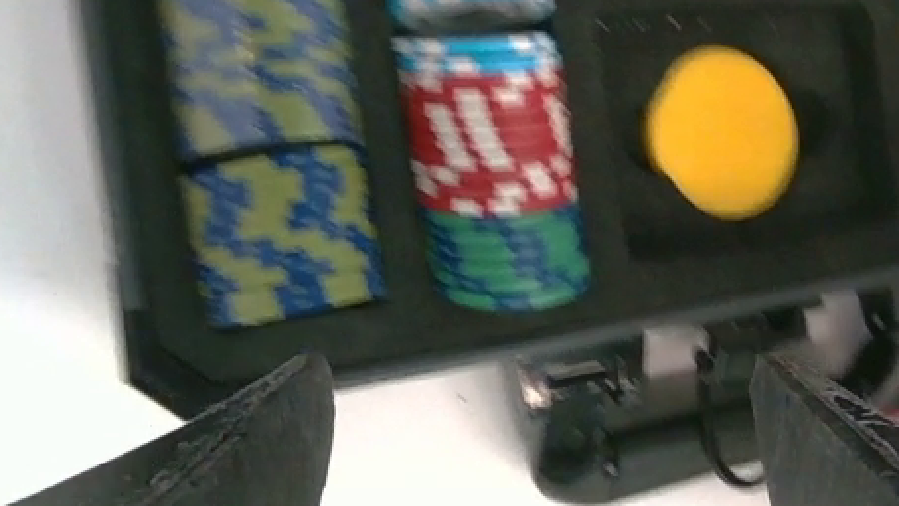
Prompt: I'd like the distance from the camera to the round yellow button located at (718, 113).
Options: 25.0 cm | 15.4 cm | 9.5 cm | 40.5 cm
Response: 25.0 cm

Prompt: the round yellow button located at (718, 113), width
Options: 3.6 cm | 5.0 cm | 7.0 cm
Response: 5.0 cm

